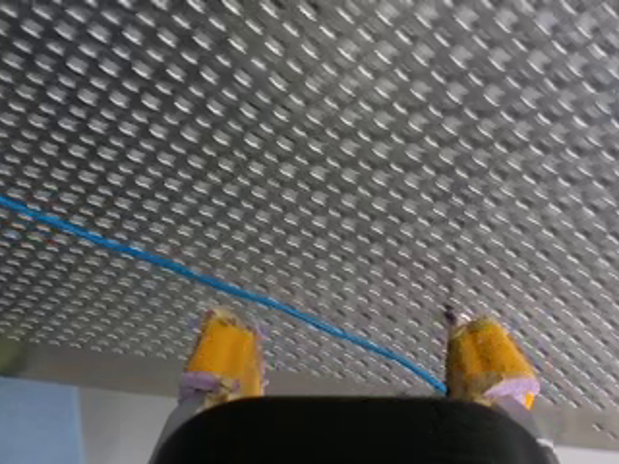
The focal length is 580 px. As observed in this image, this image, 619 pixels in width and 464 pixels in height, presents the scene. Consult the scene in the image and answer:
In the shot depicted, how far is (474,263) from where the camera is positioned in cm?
39.9

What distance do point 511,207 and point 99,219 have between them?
0.290 meters

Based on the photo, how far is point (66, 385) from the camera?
599 mm

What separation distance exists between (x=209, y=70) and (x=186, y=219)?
0.390ft

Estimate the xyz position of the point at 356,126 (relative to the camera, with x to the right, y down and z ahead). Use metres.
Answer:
(0.028, -0.063, 0.347)

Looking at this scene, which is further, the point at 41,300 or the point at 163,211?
the point at 41,300

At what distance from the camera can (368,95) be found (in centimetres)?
33.3

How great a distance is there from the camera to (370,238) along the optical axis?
40.2 centimetres

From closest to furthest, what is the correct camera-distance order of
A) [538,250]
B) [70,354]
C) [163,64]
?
[163,64]
[538,250]
[70,354]

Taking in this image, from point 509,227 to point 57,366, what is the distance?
0.445 metres

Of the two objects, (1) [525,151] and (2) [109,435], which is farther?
(2) [109,435]

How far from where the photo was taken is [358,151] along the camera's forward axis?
358 millimetres

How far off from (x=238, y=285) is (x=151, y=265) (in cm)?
6.8

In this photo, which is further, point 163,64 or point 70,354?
point 70,354

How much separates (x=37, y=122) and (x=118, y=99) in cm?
6.3

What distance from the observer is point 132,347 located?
534 millimetres

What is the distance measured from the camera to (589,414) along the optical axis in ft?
1.582

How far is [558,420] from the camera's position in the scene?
49.5 cm

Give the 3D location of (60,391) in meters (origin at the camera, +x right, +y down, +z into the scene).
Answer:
(-0.253, 0.163, 0.610)

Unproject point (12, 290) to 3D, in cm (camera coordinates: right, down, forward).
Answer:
(-24.9, 5.0, 50.8)

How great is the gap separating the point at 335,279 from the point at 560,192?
0.169 meters

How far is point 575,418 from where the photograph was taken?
0.489 meters

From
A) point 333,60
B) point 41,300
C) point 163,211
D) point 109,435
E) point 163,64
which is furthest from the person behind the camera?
point 109,435
